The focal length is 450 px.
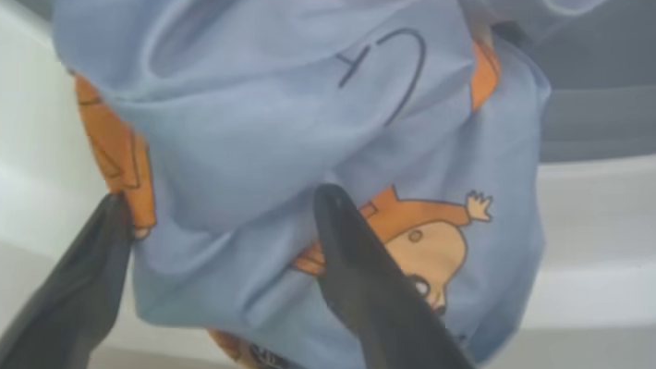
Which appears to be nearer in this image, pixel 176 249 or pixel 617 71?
pixel 176 249

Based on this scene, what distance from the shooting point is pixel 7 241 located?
0.14 m

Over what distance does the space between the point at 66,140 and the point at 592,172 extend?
155 mm

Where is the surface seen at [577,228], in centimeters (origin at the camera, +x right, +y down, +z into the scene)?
(8.2, 1.4, 17.4)

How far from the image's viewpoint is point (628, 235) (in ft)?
0.58

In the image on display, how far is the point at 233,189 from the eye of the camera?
0.288 feet

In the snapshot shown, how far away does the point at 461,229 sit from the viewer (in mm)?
114

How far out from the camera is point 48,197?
13.8 centimetres

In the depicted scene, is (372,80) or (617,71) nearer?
(372,80)

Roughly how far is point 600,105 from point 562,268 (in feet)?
0.27

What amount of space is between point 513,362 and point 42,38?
0.24 m

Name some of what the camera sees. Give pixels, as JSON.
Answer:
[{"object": "light blue bear-print clothes", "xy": [295, 102]}]

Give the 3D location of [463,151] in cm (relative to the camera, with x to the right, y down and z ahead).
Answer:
(3.0, -0.8, 11.1)

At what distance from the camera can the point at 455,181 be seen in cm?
11.2

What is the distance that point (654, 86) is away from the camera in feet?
0.40

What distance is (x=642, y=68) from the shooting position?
12.4cm

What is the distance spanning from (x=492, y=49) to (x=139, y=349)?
0.657 ft

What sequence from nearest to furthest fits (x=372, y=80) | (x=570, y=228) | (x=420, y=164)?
(x=372, y=80), (x=420, y=164), (x=570, y=228)
